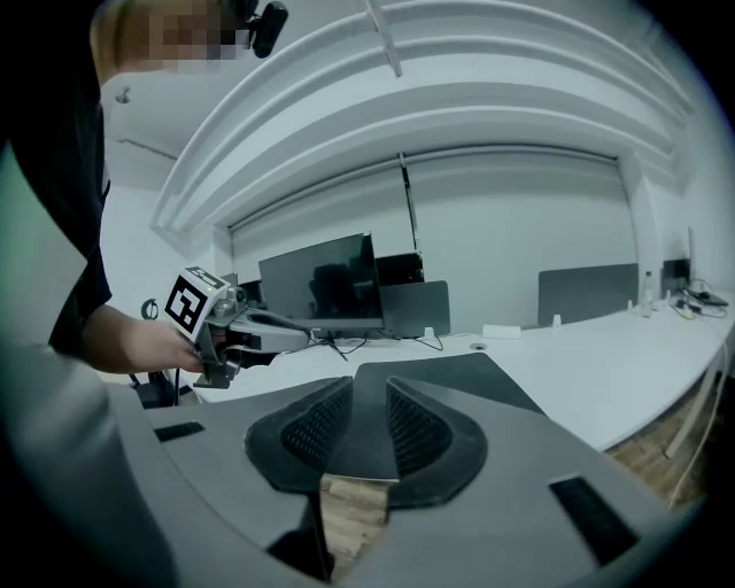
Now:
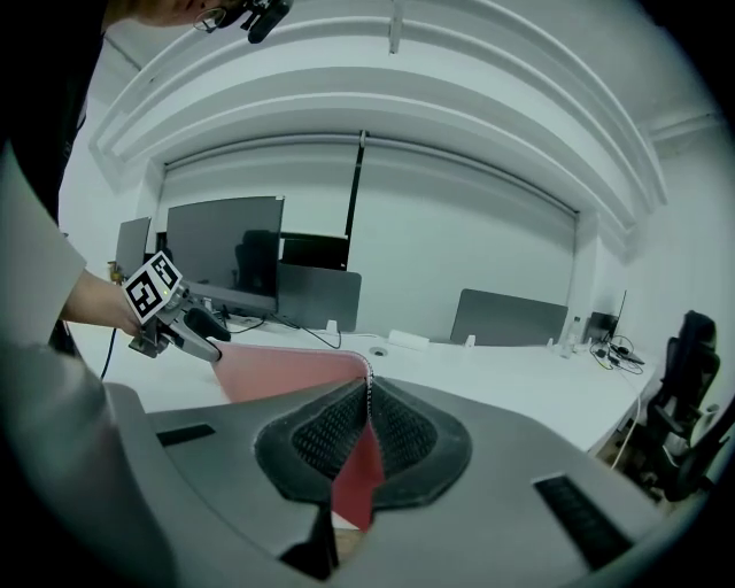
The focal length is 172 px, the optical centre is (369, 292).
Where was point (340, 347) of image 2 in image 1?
[443, 348]
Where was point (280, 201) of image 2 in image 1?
[368, 236]
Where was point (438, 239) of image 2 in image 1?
[500, 230]
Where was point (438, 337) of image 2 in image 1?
[527, 323]
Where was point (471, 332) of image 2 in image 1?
[556, 312]
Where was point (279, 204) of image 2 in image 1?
[367, 239]
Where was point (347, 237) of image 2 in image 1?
[417, 251]
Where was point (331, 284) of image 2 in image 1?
[421, 295]
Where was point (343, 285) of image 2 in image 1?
[433, 294]
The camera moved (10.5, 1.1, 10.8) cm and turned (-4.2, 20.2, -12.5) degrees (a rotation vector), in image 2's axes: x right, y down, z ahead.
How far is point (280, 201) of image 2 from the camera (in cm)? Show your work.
Match in image 1: (368, 236)
Lens distortion: too large to triangulate
Depth by eye: about 45.0 cm
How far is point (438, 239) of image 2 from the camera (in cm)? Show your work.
Match in image 1: (500, 230)
Lens distortion: too large to triangulate
Depth by eye: about 90.1 cm
